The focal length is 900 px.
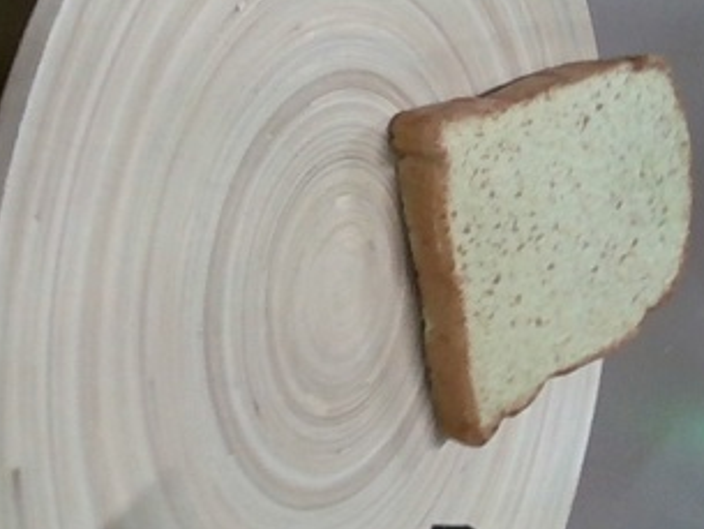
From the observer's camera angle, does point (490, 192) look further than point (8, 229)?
Yes

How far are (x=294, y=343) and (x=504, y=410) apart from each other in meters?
0.097

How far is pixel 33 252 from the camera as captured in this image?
15.0cm

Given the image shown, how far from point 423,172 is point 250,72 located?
82 millimetres

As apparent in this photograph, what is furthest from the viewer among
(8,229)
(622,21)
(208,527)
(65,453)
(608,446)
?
(608,446)

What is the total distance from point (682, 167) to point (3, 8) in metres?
0.282

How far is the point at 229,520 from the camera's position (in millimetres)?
232

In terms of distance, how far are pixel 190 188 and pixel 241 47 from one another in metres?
0.038

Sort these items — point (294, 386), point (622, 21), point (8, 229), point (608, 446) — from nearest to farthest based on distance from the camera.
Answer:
point (8, 229), point (294, 386), point (622, 21), point (608, 446)

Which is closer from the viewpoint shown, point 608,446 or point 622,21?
point 622,21

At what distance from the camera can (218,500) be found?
8.92 inches

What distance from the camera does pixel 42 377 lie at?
157 mm

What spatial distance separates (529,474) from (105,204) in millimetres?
236

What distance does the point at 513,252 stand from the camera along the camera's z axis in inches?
12.25

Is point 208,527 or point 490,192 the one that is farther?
point 490,192

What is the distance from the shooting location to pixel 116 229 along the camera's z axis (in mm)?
180

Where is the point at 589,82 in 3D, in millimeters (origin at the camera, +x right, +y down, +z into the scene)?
(83, -65, 327)

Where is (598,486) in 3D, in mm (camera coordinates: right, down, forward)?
(137, 124, 535)

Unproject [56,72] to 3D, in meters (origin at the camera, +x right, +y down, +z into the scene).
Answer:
(-0.051, -0.033, 0.147)

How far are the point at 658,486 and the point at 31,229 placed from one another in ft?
1.899

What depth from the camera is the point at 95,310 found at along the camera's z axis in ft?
0.575

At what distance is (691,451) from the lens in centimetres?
70.9

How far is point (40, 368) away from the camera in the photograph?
6.14 inches
